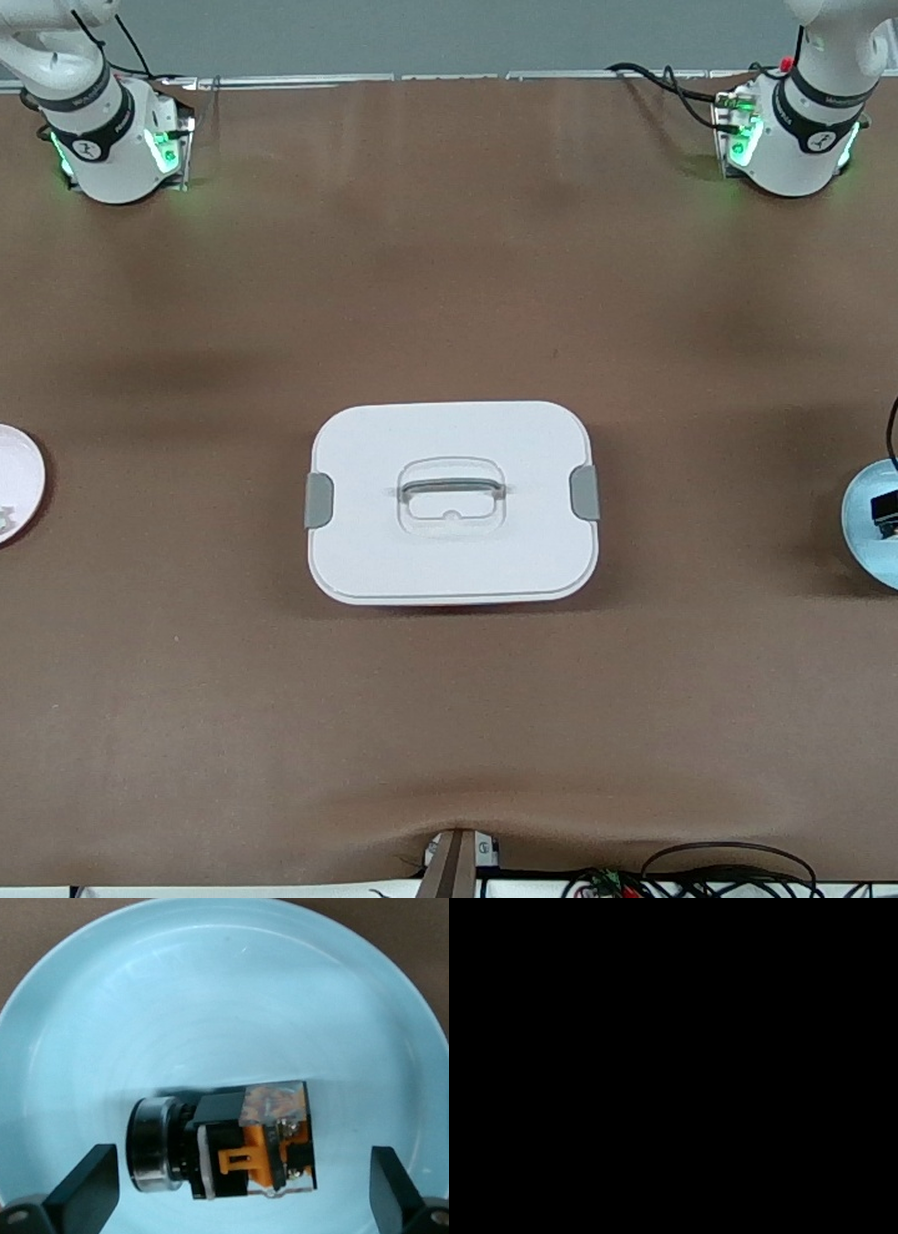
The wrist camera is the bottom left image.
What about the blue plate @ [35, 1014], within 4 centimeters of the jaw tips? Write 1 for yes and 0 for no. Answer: 0
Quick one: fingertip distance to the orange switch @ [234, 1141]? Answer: 2.4 centimeters
